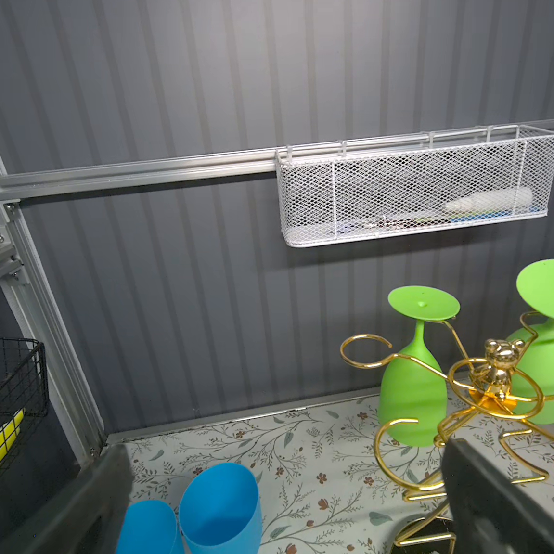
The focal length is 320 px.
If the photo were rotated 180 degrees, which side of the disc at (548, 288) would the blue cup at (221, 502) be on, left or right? right
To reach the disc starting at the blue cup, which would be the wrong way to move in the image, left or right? left
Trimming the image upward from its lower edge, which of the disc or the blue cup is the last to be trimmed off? the disc
